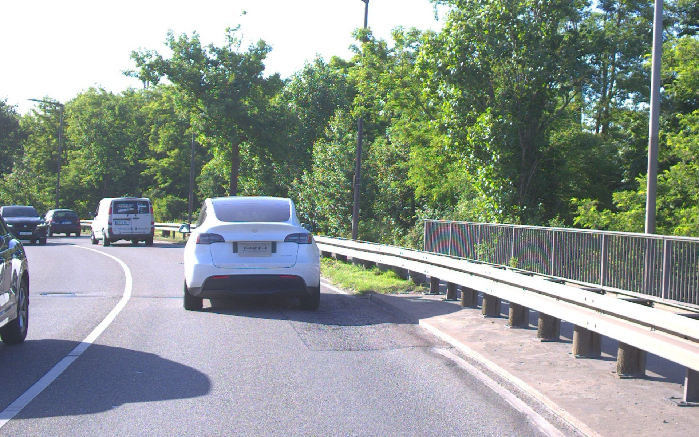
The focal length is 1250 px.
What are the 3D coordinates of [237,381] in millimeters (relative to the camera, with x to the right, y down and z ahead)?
(-914, 1391, 10410)

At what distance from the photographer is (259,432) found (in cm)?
822

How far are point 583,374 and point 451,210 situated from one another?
2569 cm

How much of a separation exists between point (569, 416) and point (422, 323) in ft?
22.8

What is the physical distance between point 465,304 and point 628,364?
736 cm

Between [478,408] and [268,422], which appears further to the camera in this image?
[478,408]

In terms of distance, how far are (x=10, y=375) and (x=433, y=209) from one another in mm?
26974

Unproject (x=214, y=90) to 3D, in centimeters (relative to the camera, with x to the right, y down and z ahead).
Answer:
(-492, -454, 4607)

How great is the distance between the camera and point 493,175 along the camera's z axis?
26674 millimetres

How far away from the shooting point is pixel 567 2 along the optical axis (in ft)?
83.8

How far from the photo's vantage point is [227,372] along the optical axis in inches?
432

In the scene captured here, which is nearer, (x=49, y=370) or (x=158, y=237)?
(x=49, y=370)

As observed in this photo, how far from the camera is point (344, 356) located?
39.8 feet

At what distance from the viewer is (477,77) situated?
26.3m

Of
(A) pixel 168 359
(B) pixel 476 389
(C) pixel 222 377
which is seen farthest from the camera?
(A) pixel 168 359

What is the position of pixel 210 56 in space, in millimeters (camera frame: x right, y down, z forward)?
(-5190, -5926, 47328)

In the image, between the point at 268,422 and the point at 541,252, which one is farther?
the point at 541,252

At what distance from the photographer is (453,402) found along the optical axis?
9317 mm

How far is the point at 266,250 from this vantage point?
16438mm

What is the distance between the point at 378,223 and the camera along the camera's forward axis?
43181 mm

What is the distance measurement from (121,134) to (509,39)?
47.1 metres

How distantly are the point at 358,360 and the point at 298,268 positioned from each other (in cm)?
470

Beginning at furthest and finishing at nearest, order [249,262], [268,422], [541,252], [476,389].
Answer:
[541,252], [249,262], [476,389], [268,422]
